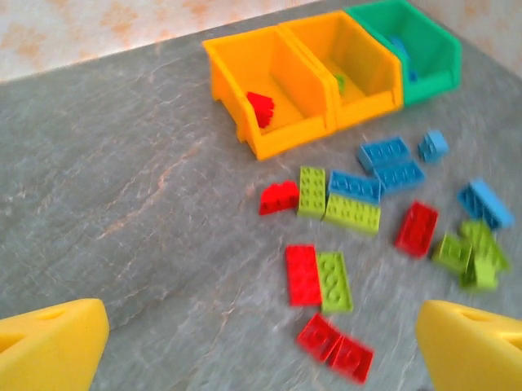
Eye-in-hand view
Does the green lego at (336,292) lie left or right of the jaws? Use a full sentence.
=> The side of the gripper that the green lego at (336,292) is on is the right.
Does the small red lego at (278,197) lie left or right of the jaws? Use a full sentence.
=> The side of the gripper that the small red lego at (278,197) is on is the right.
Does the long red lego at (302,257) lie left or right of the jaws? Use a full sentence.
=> The side of the gripper that the long red lego at (302,257) is on is the right.
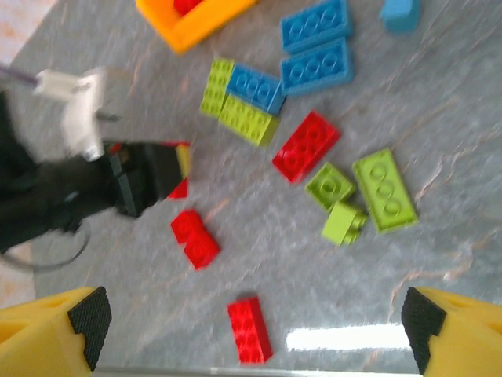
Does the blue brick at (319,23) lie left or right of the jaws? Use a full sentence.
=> The side of the gripper that the blue brick at (319,23) is on is the right.
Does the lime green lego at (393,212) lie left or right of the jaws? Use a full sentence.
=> The side of the gripper that the lime green lego at (393,212) is on is the right.
